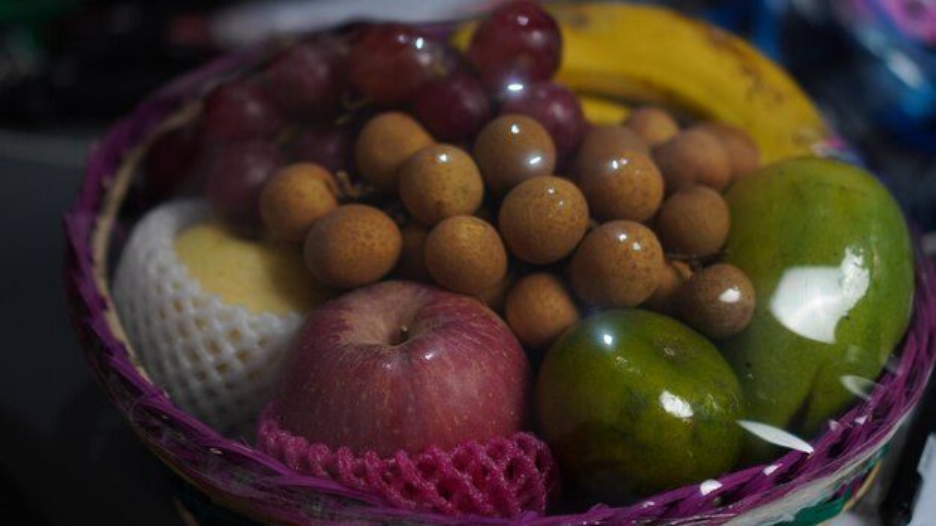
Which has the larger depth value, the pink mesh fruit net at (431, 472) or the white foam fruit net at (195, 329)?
the white foam fruit net
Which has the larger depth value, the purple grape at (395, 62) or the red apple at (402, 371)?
the purple grape
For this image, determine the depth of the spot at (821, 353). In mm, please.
446 mm
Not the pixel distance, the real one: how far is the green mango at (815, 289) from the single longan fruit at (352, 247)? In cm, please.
15.2 cm
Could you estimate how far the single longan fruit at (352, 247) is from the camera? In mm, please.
448 mm
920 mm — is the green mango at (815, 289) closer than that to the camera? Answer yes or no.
yes
